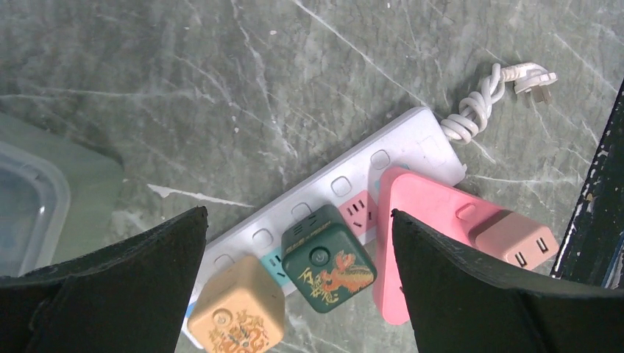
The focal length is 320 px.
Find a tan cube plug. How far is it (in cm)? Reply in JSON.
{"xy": [235, 309], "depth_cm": 22.9}
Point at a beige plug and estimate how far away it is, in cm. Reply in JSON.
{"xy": [515, 239], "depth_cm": 22.5}
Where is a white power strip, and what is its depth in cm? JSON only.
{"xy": [397, 151], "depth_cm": 28.0}
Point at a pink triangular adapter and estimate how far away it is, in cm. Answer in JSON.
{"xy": [433, 213], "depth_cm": 25.9}
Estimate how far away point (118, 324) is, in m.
0.081
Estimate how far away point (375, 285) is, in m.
0.287
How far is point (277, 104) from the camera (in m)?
0.296
